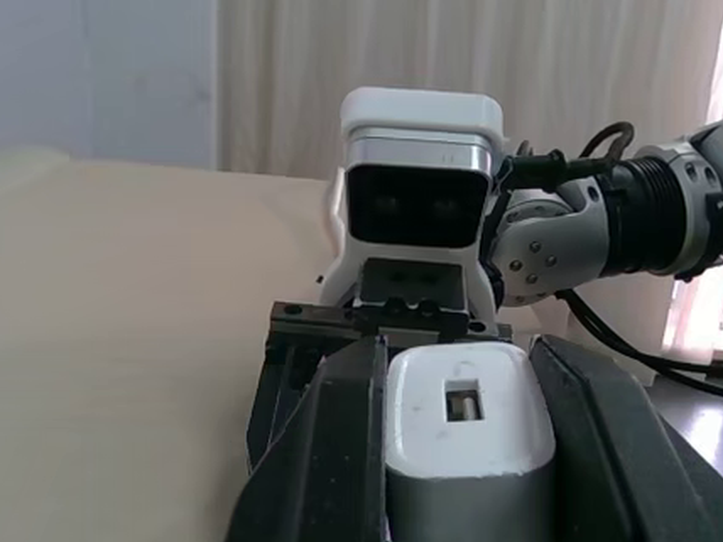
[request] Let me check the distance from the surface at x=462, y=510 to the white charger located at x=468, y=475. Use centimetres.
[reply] 0.5 centimetres
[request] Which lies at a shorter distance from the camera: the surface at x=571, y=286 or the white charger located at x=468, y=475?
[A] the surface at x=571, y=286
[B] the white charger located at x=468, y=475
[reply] [B] the white charger located at x=468, y=475
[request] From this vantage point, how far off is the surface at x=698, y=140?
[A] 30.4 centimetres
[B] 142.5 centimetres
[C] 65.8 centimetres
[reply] [A] 30.4 centimetres
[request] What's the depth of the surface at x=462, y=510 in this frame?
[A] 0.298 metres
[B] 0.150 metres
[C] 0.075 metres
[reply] [C] 0.075 metres
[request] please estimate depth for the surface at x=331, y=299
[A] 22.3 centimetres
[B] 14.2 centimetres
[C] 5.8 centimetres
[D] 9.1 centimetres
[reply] [A] 22.3 centimetres
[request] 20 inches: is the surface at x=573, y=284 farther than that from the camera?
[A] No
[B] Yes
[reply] [A] No
